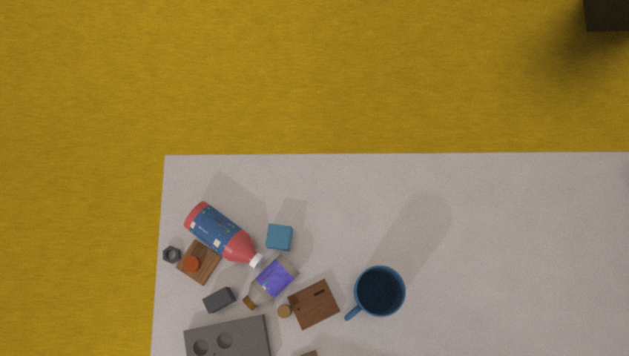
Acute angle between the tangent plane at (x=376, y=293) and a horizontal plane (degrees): 0
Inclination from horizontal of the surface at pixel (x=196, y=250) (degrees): 0
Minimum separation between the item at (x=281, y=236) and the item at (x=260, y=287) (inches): 0.3
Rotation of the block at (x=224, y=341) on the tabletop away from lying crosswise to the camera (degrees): 11
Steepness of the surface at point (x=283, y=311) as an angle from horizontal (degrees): 0
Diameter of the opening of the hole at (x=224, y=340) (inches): 1.2
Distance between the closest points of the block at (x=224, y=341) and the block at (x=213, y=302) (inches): 0.9
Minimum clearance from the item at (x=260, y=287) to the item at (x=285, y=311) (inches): 0.7
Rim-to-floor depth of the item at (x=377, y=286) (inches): 4.6
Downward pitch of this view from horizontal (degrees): 77
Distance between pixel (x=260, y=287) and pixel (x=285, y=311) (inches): 2.7
